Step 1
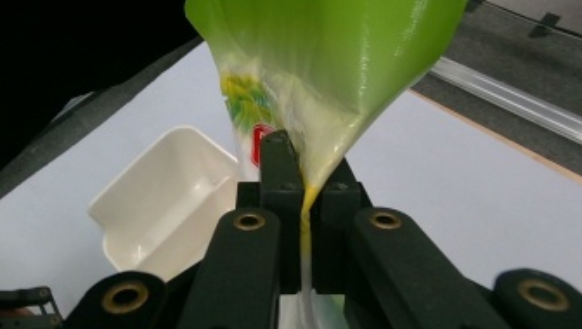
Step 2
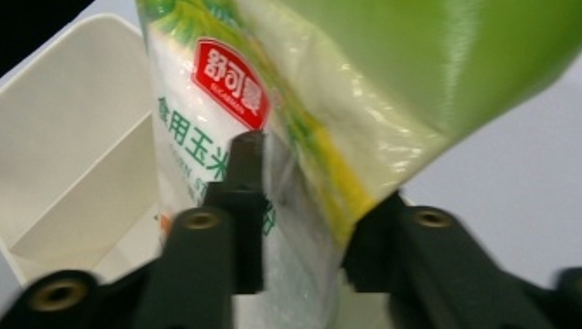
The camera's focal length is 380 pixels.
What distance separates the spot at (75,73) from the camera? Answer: 22.8 cm
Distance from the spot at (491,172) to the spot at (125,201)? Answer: 22.3 cm
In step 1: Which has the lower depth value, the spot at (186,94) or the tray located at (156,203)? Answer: The tray located at (156,203)
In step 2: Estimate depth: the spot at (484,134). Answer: 23.6 cm
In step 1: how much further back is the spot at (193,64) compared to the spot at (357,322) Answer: 46.1 cm
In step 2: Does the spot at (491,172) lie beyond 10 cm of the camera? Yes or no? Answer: Yes
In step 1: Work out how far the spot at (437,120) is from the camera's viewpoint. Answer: 43.6 cm
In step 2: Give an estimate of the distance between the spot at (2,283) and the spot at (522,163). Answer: 35.2 cm
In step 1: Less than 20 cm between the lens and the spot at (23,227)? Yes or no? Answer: No
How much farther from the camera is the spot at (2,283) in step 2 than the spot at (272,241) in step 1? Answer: 19.3 cm
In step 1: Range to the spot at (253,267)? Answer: 6.1 cm
